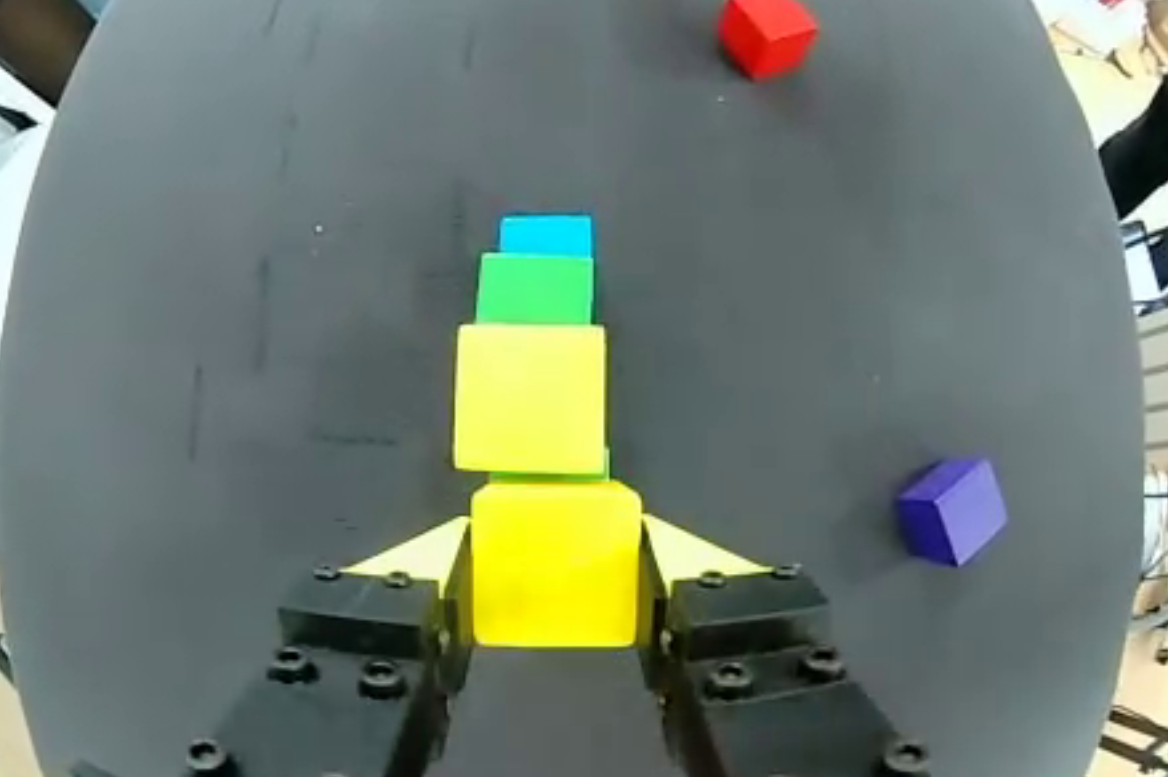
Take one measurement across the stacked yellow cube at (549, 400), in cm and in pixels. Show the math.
Physical size ≈ 3.1 cm
Edge pixels: (457, 397), (606, 402)
Size in pixels = √((606 - 457)² + (402 - 397)²) = 149 px
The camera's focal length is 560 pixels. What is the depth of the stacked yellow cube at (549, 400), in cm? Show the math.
Distance = focal length × physical size / size in pixels = 560 × 3.1 / 149 = 11.7 cm
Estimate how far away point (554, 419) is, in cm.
11.4
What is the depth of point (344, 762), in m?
0.04
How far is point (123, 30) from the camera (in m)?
0.27
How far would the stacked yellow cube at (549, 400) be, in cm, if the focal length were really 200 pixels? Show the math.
Distance = focal length × physical size / size in pixels = 200 × 3.1 / 149 = 4.2 cm
